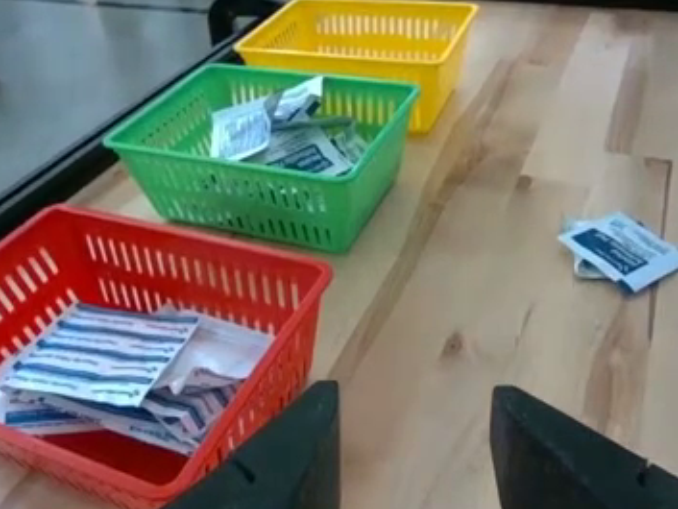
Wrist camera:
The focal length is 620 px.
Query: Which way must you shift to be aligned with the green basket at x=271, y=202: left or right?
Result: left
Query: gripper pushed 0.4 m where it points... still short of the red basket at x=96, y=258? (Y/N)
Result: N.
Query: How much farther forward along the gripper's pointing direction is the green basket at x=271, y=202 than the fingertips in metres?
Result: 0.228
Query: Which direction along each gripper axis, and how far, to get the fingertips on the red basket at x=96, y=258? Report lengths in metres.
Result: 0.140 left, 0.027 down and 0.191 forward
